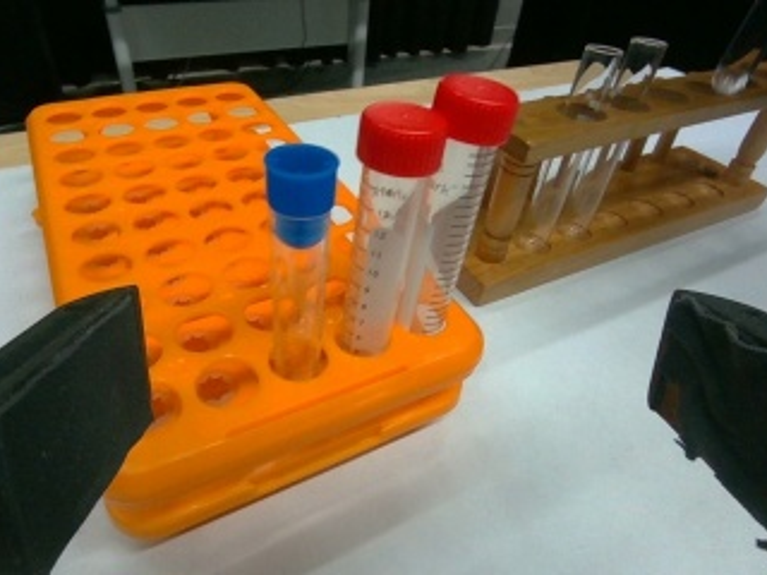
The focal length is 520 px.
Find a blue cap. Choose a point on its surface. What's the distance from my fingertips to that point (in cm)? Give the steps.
Where the fingertips would meet: pixel (394, 322), depth ≈ 11.4 cm
Blue cap: pixel (303, 164), depth ≈ 11.6 cm
Ahead = object depth - fingertip depth = 11.6 - 11.4 = 0.2 cm
Right of the fingertips ≈ -2.0 cm
Down from the fingertips ≈ -3.5 cm
Distance = sqrt(ahead^2 + right^2 + down^2) = sqrt(0.2^2 + (-2.0)^2 + (-3.5)^2) = 4.0 cm
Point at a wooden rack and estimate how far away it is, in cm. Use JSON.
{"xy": [677, 192], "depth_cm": 32.5}
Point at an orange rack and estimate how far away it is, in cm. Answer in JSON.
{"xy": [147, 159], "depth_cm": 24.6}
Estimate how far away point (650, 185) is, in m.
0.329
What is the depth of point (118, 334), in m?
0.075
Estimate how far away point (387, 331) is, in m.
0.160
